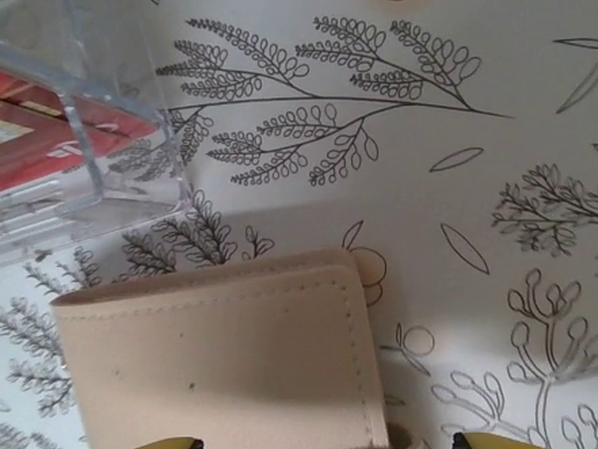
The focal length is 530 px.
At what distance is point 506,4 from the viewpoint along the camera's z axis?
0.101m

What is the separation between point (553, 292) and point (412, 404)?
40 mm

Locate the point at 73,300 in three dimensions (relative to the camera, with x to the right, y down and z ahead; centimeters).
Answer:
(-5.1, 1.7, 12.1)

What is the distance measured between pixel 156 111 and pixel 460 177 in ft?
0.227

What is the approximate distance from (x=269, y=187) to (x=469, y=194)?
43 mm

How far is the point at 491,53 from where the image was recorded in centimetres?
10.3

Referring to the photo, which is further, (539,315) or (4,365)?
(4,365)

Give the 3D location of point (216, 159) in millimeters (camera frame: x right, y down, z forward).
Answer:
(-19, -15, 122)

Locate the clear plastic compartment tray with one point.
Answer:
(90, 83)

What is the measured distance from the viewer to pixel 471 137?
0.106 metres

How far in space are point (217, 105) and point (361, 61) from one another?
0.033 m

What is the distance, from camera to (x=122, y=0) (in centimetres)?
12.2

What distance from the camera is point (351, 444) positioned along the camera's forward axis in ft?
0.337

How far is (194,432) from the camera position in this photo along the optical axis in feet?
0.362

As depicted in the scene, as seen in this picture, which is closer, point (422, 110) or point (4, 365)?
point (422, 110)

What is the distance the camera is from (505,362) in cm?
11.0

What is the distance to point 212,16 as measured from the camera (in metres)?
0.118
